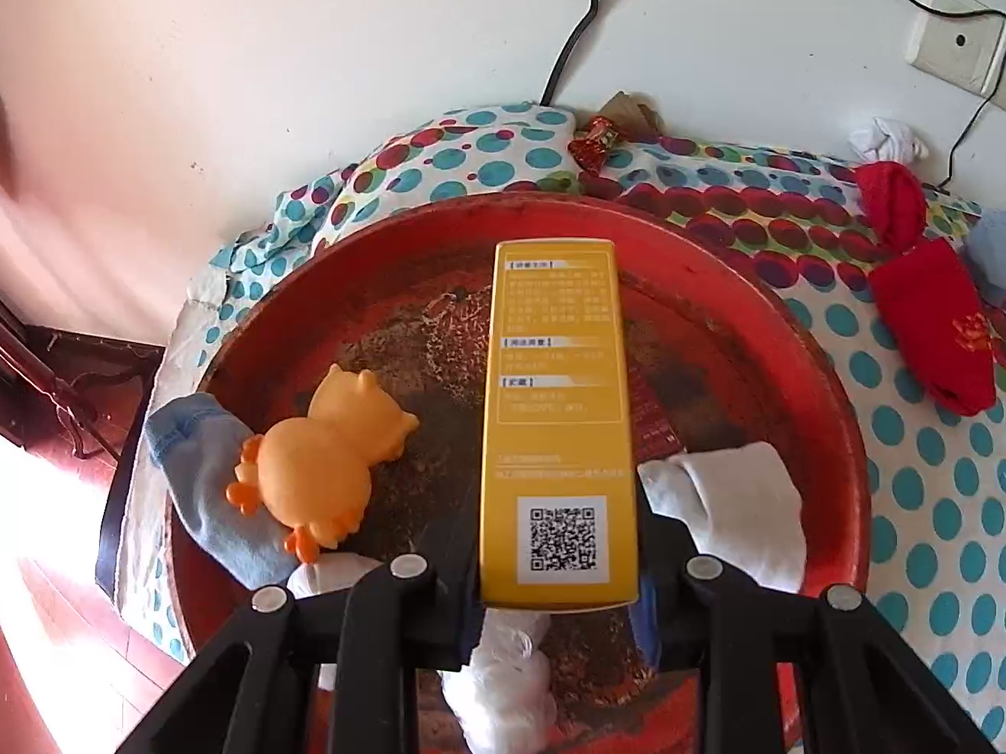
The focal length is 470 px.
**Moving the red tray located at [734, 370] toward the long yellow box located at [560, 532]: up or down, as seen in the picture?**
down

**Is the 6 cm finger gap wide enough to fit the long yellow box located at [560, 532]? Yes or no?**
Yes.

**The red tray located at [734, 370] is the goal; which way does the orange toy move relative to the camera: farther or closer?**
farther

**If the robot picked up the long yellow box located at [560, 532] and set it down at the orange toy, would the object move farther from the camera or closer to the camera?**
farther

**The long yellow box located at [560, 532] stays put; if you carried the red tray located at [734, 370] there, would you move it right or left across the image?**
left

